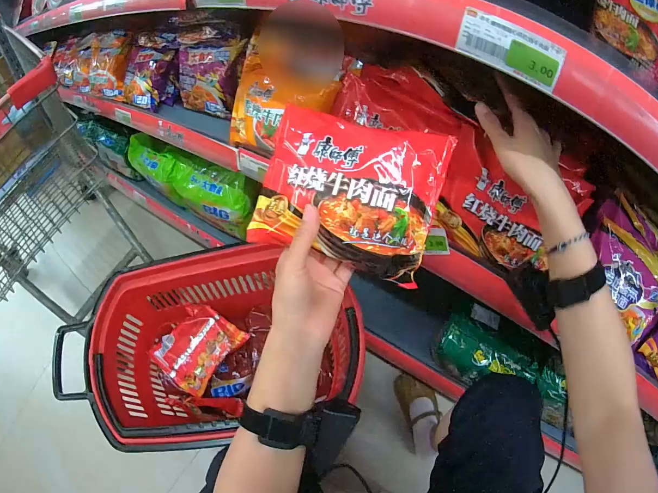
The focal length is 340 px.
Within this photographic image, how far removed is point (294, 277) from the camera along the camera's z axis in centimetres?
29.5

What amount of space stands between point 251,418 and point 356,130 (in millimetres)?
285

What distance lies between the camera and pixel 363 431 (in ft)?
2.258

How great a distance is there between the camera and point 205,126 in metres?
0.537

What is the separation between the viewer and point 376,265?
30.8 centimetres

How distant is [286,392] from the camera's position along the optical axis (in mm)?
272

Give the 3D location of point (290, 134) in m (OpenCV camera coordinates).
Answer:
(-0.038, -0.114, 0.325)

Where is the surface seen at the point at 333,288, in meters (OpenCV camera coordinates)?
(0.004, 0.043, 0.340)

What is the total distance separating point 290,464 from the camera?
26.1cm

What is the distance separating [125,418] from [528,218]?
65.2cm

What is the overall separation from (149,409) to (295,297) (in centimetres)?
45.3

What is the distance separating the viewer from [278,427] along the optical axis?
261mm

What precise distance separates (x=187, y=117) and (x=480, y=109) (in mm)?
493

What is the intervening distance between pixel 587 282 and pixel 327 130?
0.911 ft

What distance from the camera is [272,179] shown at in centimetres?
33.9

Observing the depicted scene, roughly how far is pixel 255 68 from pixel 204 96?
13.5cm

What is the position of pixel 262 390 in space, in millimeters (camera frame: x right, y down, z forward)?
(-58, 128, 275)

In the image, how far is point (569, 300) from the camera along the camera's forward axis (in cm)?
24.3
